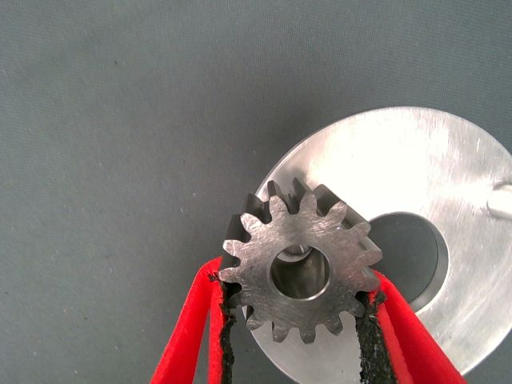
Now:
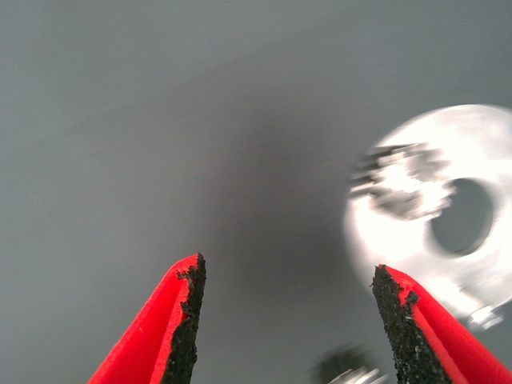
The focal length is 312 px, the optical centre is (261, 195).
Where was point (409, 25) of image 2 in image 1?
[273, 15]
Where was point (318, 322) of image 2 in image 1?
out of view
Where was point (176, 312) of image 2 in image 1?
on the gripper
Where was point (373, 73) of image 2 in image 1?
[227, 90]
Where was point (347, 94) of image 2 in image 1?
[193, 124]
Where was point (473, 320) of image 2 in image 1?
out of view
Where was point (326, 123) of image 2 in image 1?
[167, 168]
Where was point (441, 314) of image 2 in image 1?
on the gripper
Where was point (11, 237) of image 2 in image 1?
out of view
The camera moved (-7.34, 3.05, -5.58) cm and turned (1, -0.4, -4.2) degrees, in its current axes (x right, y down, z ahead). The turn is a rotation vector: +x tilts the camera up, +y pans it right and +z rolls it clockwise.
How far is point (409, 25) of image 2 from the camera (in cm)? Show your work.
Same point in image 1: (273, 15)
Lens distortion: small
With the camera's turn undone = (273, 15) rotated by (-1, 0.4, 4.2) degrees = (288, 24)
Parallax in x = 288 - 409 = -121 px
Pixels from centre = 288 - 261 = 27 px
Depth = (focal length · move right - pixels from centre · move ahead) / parallax = (312 · (-7.34) - 27 · (-5.58)) / (-121) = (-2290.08 - (-150.66)) / (-121) = -2139.42 / (-121) = 17.7 cm
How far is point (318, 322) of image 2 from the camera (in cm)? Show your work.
Same point in image 1: out of view, so can't triangulate
Estimated depth ≈ 20.3 cm
